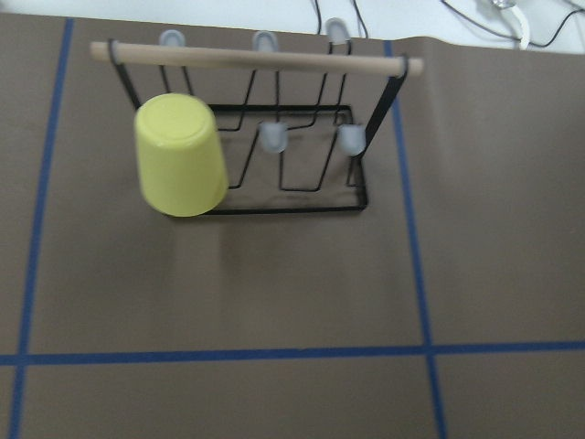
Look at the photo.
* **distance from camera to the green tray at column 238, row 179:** not in frame
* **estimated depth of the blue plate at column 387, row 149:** no blue plate visible
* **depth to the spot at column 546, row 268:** 51 centimetres
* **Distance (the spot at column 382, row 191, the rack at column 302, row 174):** 9 centimetres
